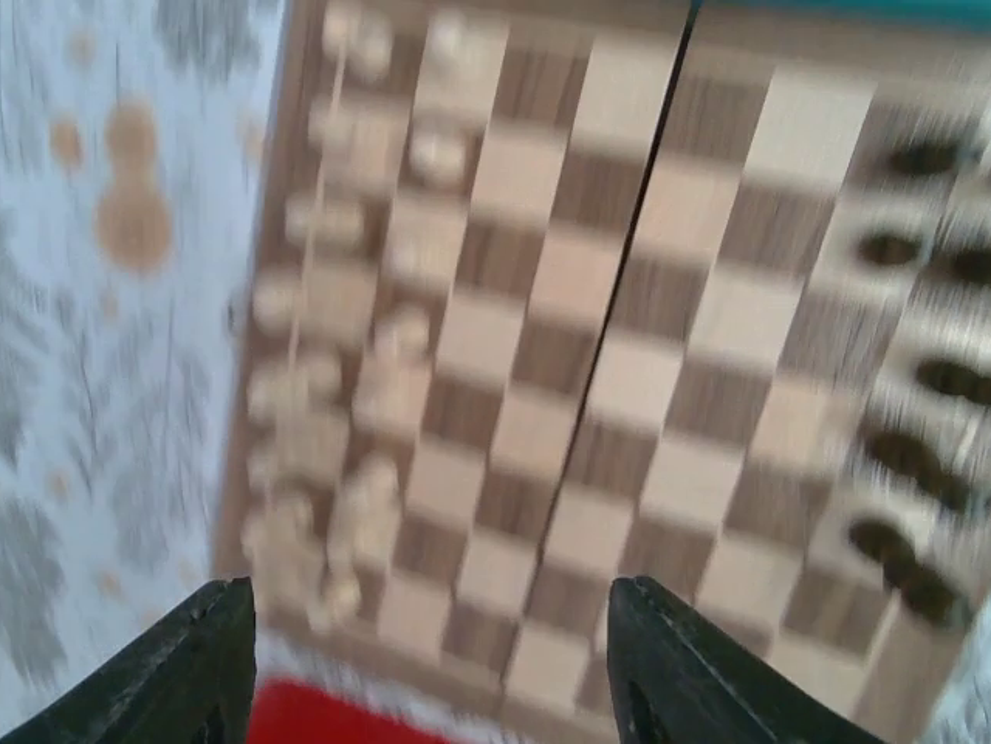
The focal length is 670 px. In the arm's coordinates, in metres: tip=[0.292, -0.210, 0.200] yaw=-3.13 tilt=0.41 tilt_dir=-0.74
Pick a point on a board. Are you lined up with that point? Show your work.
Board: pixel (624, 388)
Where the gripper would land: (562, 391)
Gap right in the picture ≈ 0.023 m
Gap up in the picture ≈ 0.003 m
Picture right, in the arm's axes = (cos(yaw), sin(yaw)) = (cos(-3.13), sin(-3.13)) = (-1.000, -0.012)
Picture up, in the arm's axes = (-sin(yaw), cos(yaw)) = (0.012, -1.000)
Move = gap right × picture right + gap up × picture up = 0.023 × (-1.000, -0.012) + 0.003 × (0.012, -1.000) = (-0.023, -0.003) m
New position = tip + move = (0.292, -0.210) + (-0.023, -0.003) = (0.269, -0.213) m
Length of the move = √((-0.023)² + (-0.003)²) = 0.023 m
Lined up (within 0.02 m)? 0.023 ≥ 0.02, so no
